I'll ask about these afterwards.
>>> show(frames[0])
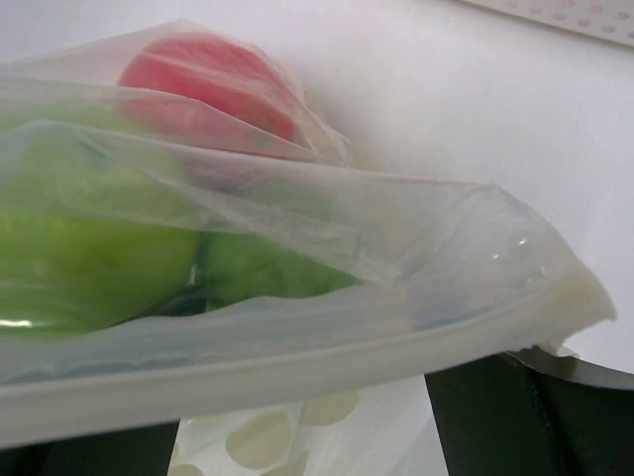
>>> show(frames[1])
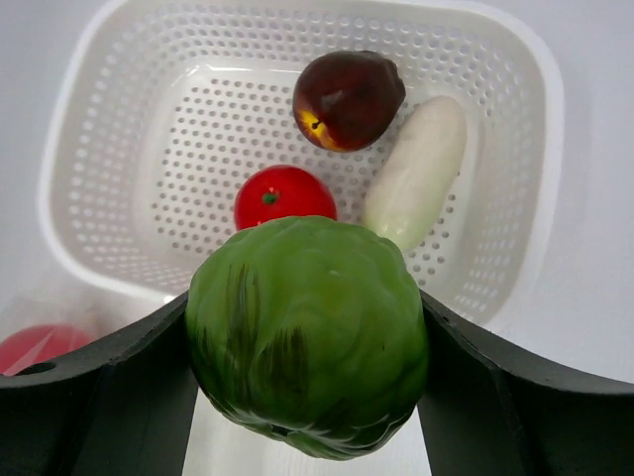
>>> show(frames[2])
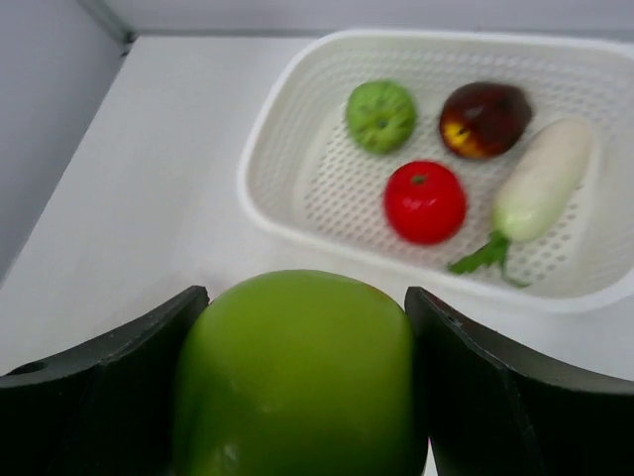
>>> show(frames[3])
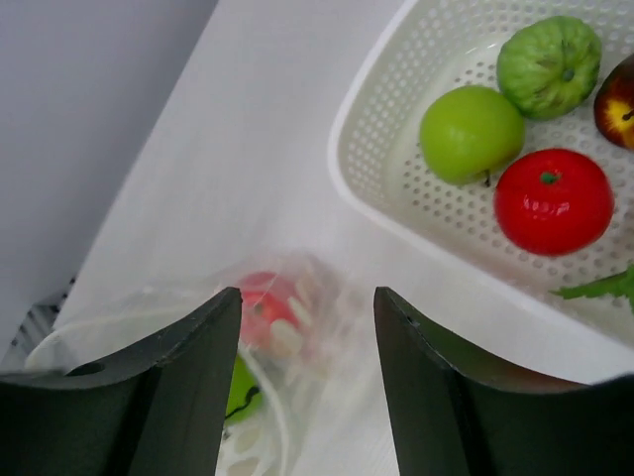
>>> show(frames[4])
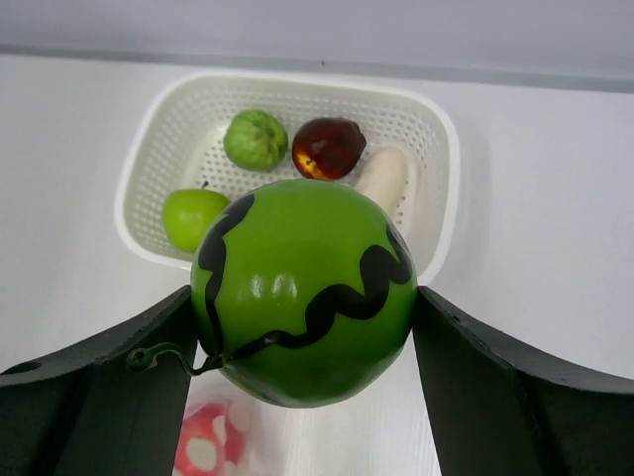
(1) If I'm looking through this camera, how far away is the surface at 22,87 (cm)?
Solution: 58.7 centimetres or so.
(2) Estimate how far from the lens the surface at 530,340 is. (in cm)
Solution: 41.9 centimetres or so.
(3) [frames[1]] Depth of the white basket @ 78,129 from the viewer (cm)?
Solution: It's about 30.5 centimetres away.
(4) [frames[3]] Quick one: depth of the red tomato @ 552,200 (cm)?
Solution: The camera is 26.3 centimetres from the red tomato @ 552,200.
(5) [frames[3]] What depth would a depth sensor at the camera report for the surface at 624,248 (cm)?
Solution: 29.3 centimetres from the camera.
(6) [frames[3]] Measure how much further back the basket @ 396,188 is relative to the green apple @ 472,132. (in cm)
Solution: Around 9.1 centimetres deeper.
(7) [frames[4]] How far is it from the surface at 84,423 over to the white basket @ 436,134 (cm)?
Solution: That's roughly 42.2 centimetres.
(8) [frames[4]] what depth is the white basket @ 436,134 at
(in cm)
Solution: Estimated at 42.4 centimetres.
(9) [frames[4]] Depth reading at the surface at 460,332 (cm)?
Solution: Roughly 10.0 centimetres from the viewpoint.
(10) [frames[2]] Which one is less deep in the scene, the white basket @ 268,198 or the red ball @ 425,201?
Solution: The closer one is the red ball.
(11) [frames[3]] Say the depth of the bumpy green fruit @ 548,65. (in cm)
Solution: Looks like 28.6 centimetres.
